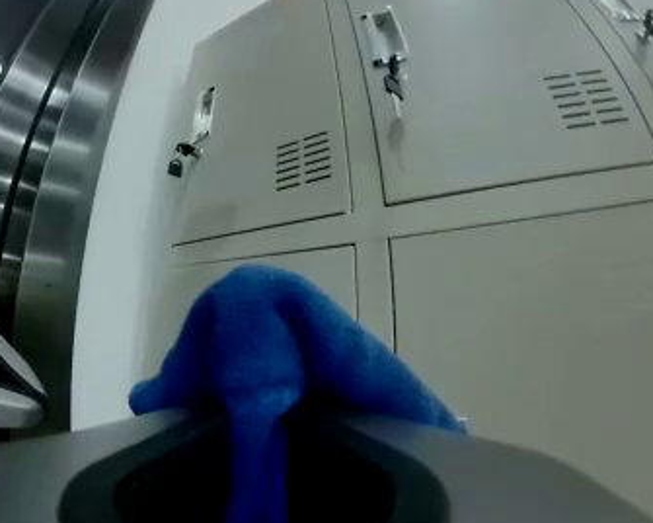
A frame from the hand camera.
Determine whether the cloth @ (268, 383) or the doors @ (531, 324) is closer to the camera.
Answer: The cloth.
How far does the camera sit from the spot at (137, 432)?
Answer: 61 mm.
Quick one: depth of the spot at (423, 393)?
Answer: 94 mm.
